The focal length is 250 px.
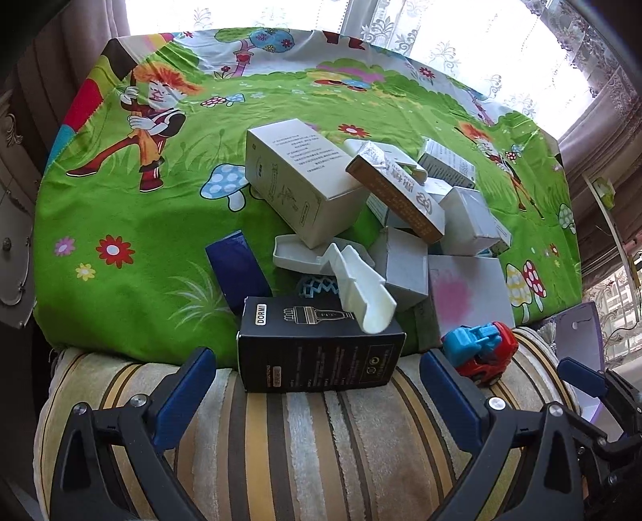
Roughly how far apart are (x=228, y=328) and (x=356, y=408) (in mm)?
95

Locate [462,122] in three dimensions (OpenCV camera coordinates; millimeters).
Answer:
(320, -342, 395)

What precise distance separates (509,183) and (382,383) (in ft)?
1.41

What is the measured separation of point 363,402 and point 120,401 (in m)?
0.14

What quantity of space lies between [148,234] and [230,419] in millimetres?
157

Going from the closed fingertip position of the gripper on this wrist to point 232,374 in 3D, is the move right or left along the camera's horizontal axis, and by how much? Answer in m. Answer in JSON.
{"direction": "left", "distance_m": 0.051}

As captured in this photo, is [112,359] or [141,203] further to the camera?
[141,203]

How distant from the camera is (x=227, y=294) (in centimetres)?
14.4

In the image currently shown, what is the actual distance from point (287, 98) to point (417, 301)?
1.050 feet

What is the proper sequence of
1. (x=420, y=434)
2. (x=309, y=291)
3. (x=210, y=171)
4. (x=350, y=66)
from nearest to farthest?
(x=420, y=434)
(x=309, y=291)
(x=210, y=171)
(x=350, y=66)

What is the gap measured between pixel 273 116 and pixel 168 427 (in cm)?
31.8

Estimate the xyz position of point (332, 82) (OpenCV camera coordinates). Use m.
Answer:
(0.028, -0.350, 0.343)

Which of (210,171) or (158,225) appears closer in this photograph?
(158,225)

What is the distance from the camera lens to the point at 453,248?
0.540 ft

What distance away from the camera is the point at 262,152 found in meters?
0.16

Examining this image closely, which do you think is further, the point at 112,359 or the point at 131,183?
the point at 131,183

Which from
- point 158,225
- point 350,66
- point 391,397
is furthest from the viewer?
point 350,66

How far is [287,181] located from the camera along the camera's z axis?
157mm

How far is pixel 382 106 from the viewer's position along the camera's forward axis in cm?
32.7

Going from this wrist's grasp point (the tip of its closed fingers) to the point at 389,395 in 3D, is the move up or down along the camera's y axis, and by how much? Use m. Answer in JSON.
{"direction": "down", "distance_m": 0.032}

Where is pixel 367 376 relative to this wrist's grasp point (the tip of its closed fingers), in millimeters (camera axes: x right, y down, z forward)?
(28, 19, -6)

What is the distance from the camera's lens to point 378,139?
0.883 ft

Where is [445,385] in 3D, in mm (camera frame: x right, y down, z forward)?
(51, 43, 82)

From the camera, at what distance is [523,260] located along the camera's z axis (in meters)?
0.24

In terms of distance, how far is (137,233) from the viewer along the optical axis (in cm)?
16.5

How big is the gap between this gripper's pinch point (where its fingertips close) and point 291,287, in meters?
0.05

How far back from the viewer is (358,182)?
0.493 ft
